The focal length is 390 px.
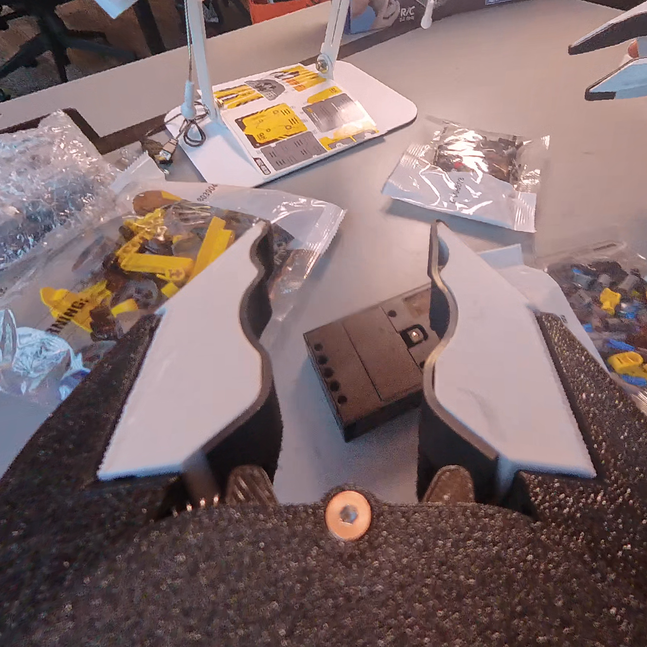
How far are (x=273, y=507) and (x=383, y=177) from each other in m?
0.311

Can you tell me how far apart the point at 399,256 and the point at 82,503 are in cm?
24.1

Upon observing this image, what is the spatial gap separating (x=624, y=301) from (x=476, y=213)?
111 millimetres

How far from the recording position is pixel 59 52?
1789mm

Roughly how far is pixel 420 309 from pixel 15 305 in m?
0.220

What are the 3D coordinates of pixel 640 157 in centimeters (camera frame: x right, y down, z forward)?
(28.6, -15.0, 30.7)

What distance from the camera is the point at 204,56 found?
0.974 feet

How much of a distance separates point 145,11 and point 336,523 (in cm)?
223.9

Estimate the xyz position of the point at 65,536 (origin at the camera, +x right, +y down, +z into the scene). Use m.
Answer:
(-0.034, 0.028, 0.062)

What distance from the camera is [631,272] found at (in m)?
0.241

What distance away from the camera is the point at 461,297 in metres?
0.096

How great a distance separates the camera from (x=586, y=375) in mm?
75

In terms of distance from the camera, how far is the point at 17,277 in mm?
247

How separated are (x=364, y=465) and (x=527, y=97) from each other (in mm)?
407

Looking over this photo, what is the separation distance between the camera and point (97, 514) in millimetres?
64

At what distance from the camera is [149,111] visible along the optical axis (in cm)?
41.1

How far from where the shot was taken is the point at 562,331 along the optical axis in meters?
0.084

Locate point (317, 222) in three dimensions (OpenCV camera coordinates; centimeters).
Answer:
(-0.2, -7.7, 28.0)
